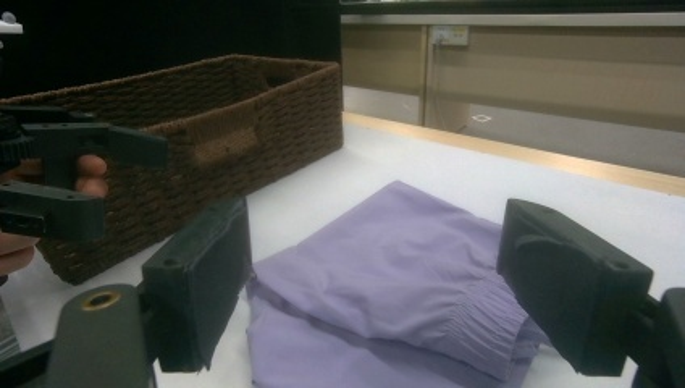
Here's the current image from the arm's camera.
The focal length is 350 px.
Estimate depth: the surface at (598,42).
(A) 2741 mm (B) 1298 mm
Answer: (B) 1298 mm
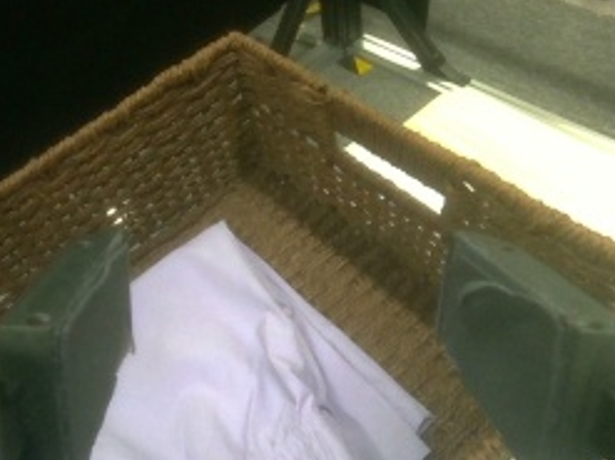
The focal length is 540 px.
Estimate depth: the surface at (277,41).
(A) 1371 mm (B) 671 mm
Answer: (A) 1371 mm
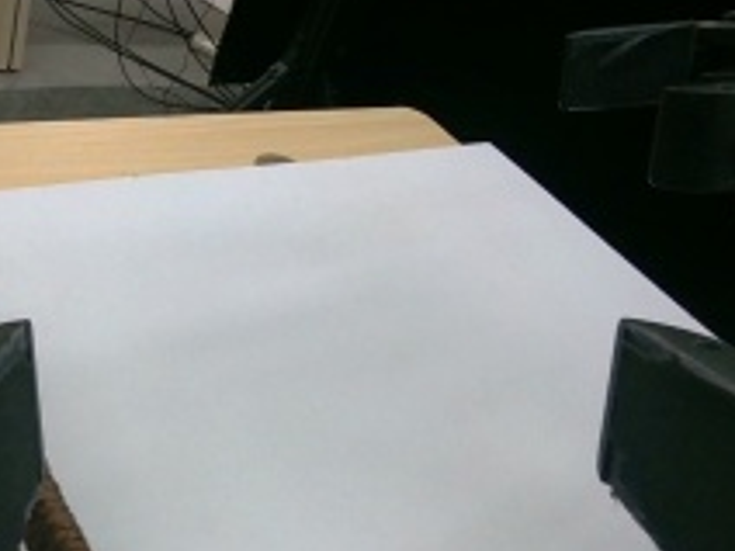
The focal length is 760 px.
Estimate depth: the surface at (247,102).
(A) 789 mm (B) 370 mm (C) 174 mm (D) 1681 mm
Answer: (D) 1681 mm
